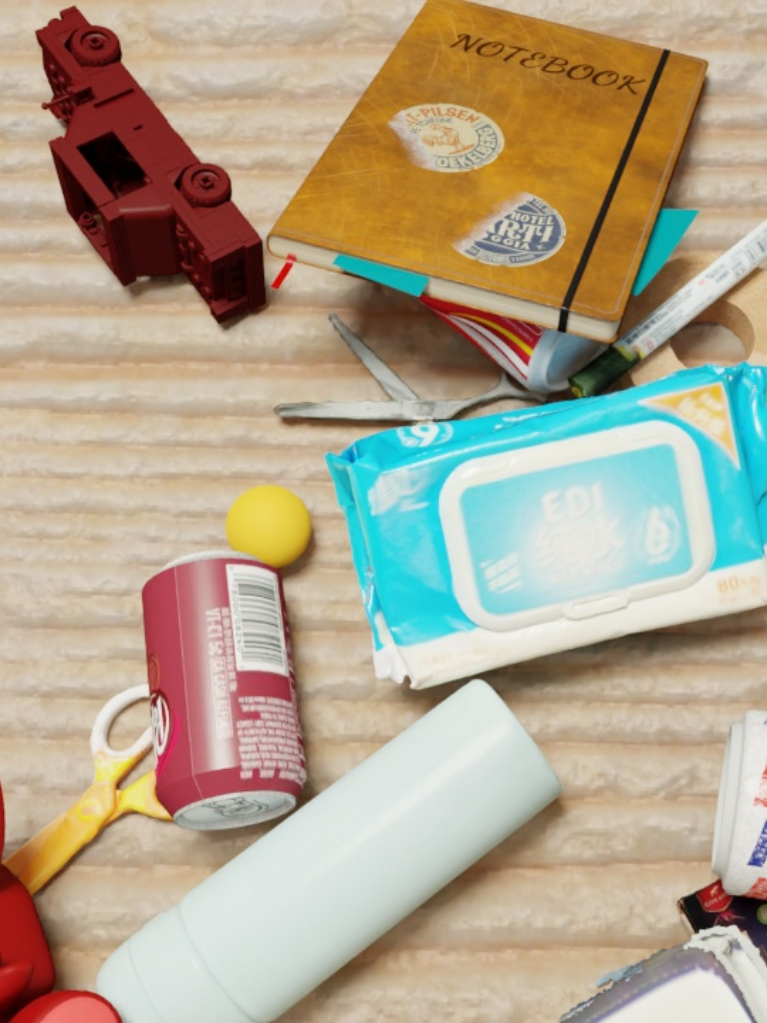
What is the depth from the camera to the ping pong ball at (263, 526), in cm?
62.3
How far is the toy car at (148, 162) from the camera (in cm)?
66.1
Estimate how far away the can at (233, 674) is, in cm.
58.2
